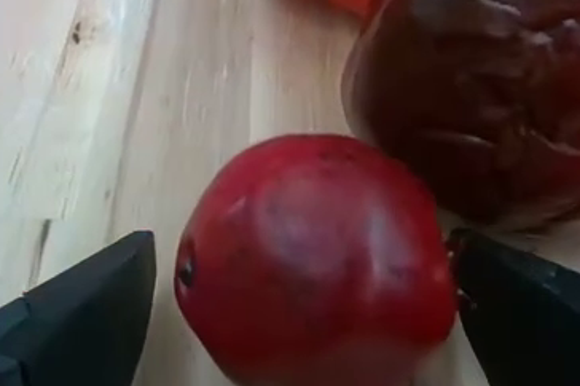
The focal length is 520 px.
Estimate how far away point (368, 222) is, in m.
0.077
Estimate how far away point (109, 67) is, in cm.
16.0
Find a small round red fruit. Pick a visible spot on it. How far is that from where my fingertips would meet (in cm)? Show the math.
Where the fingertips would meet: at (309, 251), depth ≈ 11.0 cm
Small round red fruit: at (316, 260), depth ≈ 7.5 cm
Ahead = object depth − fingertip depth = 7.5 − 11.0 = -3.5 cm
Right of the fingertips ≈ -0.2 cm
Down from the fingertips ≈ -0.5 cm
Distance = √(ahead² + right² + down²) = √((-3.5)² + (-0.2)² + (-0.5)²) = 3.5 cm
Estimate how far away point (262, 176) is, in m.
0.082
